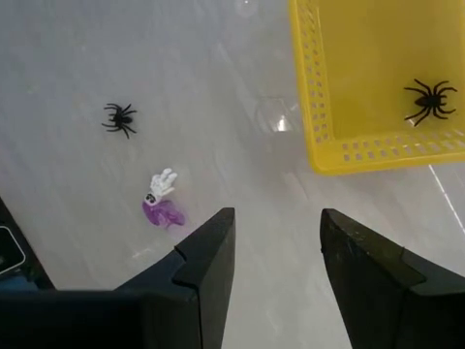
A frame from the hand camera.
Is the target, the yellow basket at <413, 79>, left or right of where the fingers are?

It's right for the yellow basket at <413, 79>.

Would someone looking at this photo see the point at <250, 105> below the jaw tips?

No.

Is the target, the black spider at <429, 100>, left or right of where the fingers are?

It's right for the black spider at <429, 100>.

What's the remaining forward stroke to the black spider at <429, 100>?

Around 11.4 centimetres forward.

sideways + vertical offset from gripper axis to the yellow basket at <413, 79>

Move 9.3 centimetres right and 4.1 centimetres up.

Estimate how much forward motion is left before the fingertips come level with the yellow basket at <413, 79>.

12.1 centimetres forward.

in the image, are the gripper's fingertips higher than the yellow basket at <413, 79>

No.

